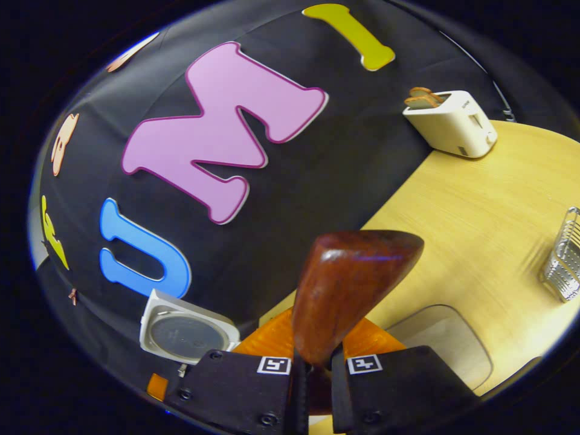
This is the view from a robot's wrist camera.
How far is the point at (334, 141) to the point at (437, 268) in cm? Number only. Answer: 35.2
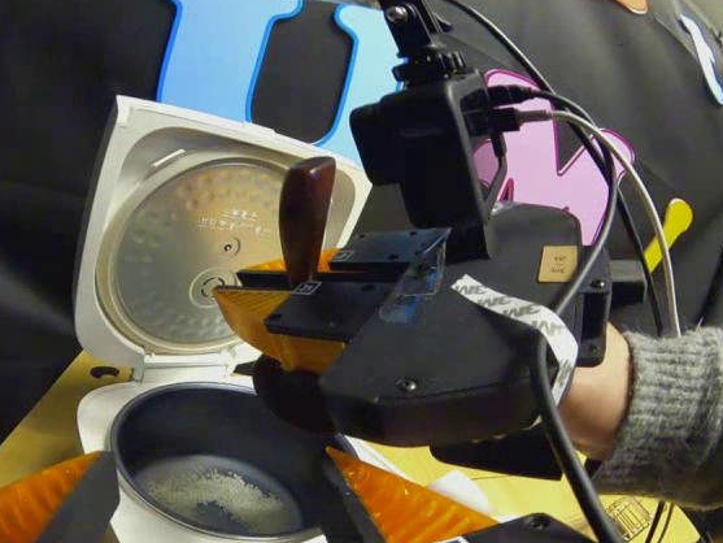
How far is the point at (73, 233) to the point at (29, 441) in cm? Number only. Answer: 30.5
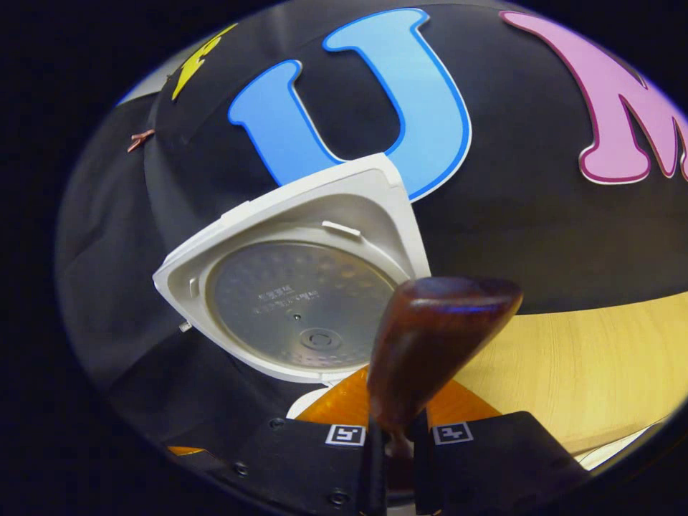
How far is the point at (403, 403) to the point at (565, 251) in cm? Number only. Answer: 33.5
